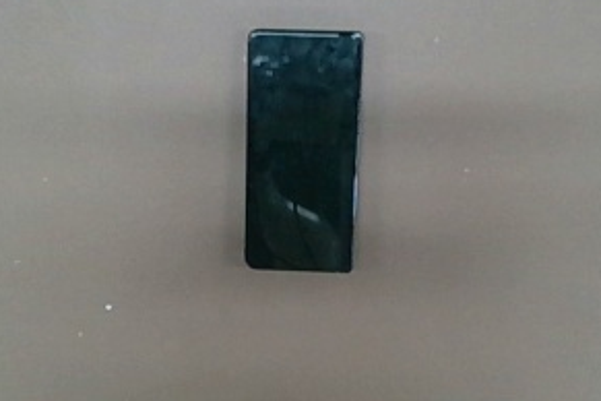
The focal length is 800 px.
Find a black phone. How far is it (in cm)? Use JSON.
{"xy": [306, 73], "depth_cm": 49.9}
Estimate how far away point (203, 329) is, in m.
0.551
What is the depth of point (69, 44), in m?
0.506
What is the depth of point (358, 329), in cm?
54.8
